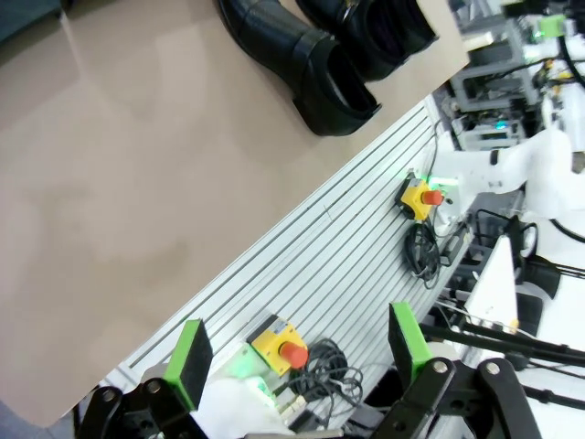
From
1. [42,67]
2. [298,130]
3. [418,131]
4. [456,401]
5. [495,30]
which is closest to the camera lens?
[456,401]

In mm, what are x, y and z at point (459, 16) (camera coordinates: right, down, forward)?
(1432, -1812, 2225)

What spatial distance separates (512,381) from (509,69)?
2450mm

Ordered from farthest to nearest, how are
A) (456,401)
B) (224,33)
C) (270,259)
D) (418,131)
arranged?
(418,131) > (270,259) > (224,33) > (456,401)

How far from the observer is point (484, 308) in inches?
38.15

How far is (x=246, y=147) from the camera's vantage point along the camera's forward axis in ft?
1.317

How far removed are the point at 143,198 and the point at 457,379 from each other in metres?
0.332

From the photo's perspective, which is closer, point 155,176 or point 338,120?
point 155,176

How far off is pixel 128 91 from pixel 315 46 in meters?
0.216

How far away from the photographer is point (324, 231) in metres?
0.670

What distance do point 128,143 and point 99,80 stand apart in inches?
3.08

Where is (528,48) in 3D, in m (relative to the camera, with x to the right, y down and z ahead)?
(1.574, -1.187, 1.595)

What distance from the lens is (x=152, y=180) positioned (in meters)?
0.336

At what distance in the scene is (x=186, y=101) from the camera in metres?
0.350

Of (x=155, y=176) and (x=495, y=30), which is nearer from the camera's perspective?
(x=155, y=176)

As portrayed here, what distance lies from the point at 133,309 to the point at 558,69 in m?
3.370

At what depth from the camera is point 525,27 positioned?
5.753 feet

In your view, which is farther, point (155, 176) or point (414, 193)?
point (414, 193)

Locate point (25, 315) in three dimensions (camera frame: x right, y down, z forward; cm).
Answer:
(-28.2, 9.4, 25.6)

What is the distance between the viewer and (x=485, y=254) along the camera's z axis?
2.416 metres

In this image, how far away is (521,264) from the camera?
2288mm

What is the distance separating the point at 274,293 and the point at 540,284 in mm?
2643

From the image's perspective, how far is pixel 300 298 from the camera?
0.648 m
